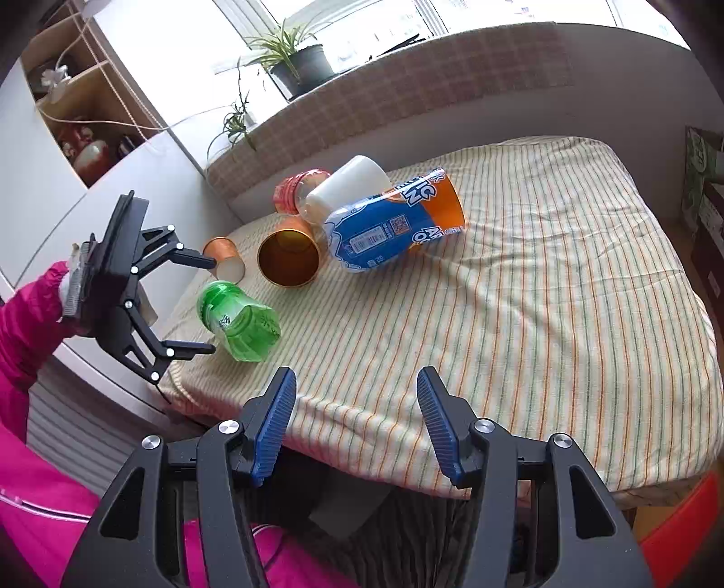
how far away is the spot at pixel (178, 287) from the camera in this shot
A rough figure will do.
approx. 639 mm
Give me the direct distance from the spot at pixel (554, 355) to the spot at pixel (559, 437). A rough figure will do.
approx. 91 mm
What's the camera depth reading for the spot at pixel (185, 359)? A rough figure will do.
approx. 222 mm
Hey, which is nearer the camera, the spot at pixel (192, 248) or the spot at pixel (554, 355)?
the spot at pixel (554, 355)
